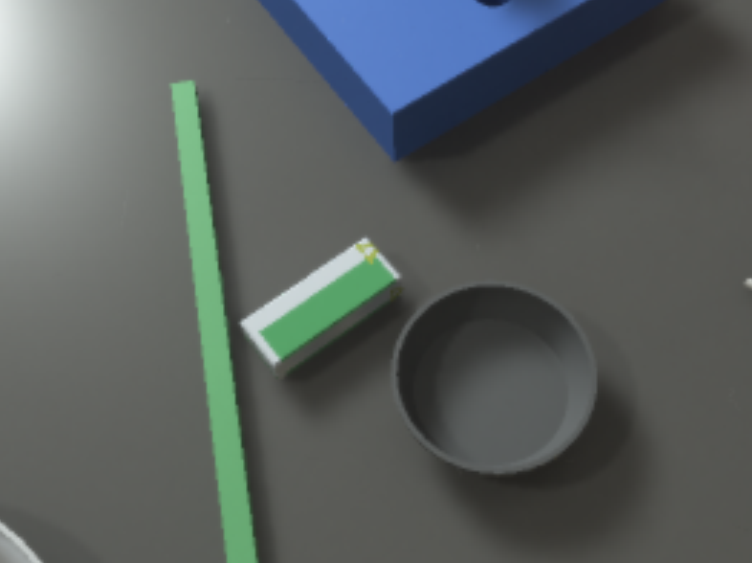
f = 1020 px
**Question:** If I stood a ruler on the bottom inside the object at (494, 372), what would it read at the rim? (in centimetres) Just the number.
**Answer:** 1.5

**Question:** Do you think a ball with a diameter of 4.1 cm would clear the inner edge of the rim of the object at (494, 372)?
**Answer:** Yes.

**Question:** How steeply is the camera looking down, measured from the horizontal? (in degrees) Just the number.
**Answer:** 63

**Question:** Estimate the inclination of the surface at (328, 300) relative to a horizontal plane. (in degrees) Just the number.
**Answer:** 0

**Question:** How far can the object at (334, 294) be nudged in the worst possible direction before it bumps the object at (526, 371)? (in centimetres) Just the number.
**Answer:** 1.5

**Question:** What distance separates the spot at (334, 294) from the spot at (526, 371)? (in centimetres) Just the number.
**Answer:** 6.9

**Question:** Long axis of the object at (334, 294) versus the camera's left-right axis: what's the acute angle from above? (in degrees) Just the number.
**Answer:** 37

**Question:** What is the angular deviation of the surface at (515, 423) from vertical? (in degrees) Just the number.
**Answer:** 90

